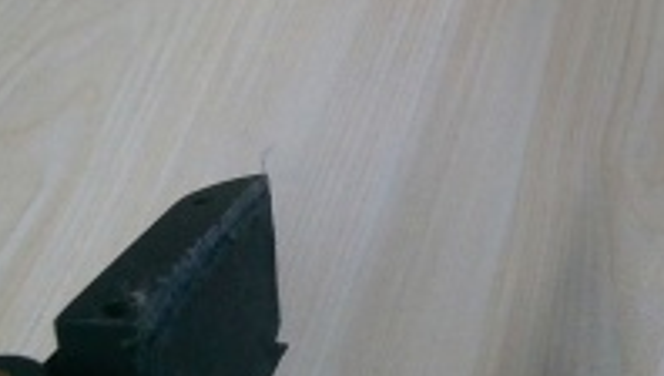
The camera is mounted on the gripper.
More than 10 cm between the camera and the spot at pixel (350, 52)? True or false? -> True.
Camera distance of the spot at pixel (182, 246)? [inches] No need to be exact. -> The spot at pixel (182, 246) sits about 3 in away.
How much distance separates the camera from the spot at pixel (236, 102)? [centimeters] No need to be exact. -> Approximately 22 cm.
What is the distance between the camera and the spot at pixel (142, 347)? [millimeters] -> The camera is 72 mm from the spot at pixel (142, 347).
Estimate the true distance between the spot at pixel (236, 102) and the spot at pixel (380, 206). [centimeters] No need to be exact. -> ~6 cm
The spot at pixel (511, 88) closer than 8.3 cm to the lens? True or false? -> False.
